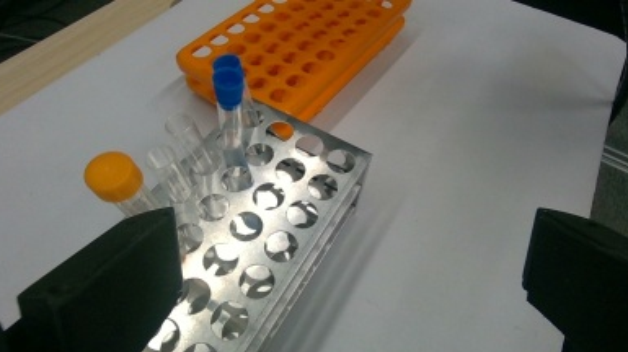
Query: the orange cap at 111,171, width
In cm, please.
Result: 2.2
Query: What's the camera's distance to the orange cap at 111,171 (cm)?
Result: 15.1
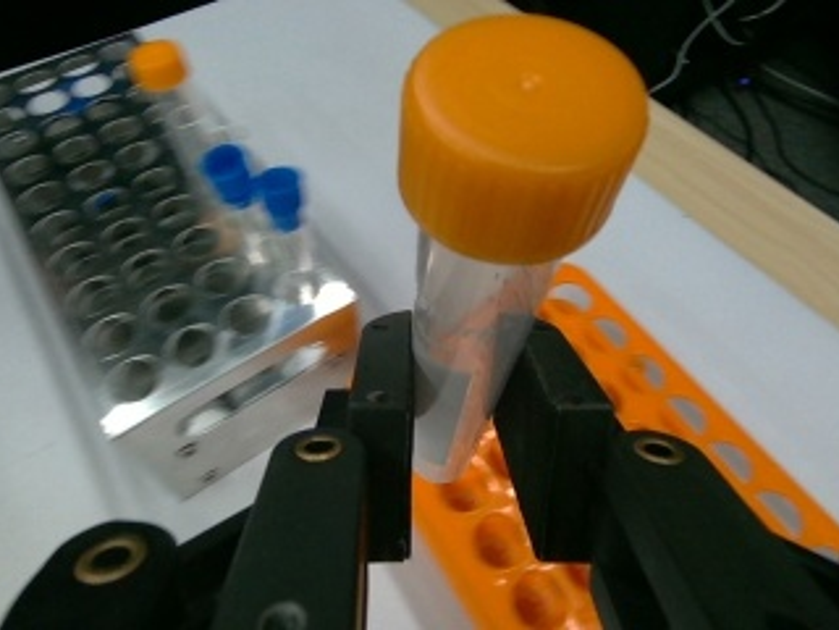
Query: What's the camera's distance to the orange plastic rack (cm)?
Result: 19.1
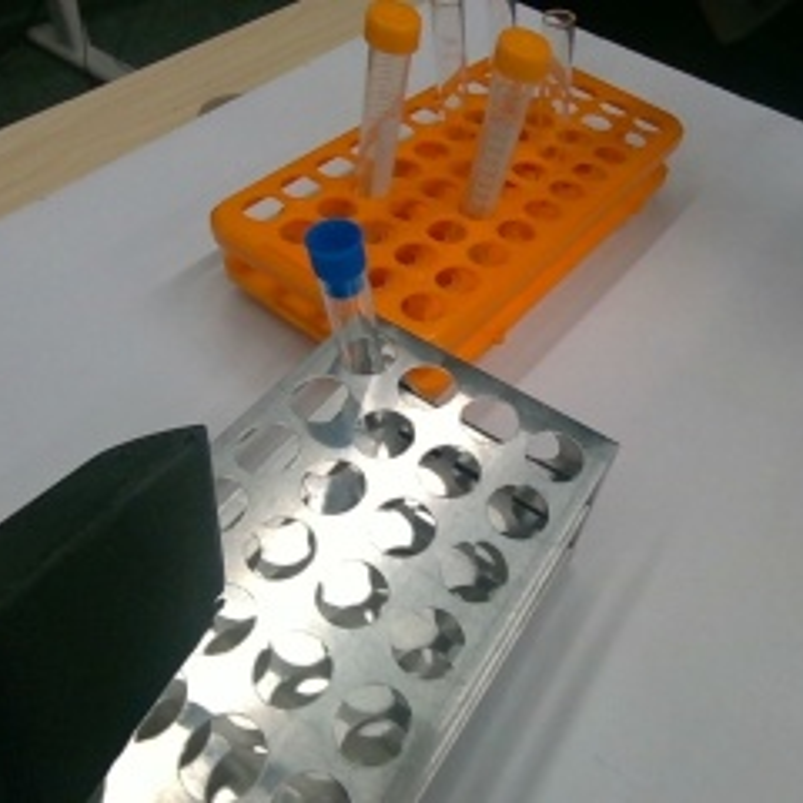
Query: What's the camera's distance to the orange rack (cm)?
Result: 31.1
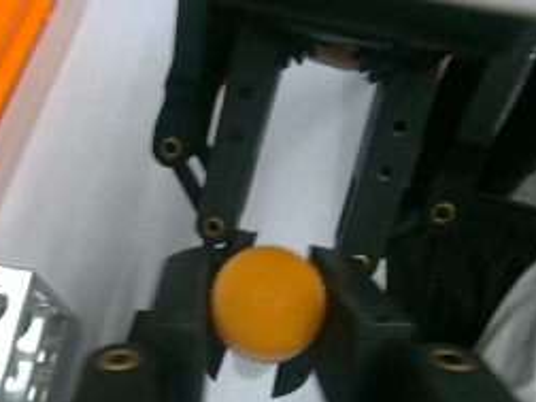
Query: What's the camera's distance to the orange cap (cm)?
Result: 8.5
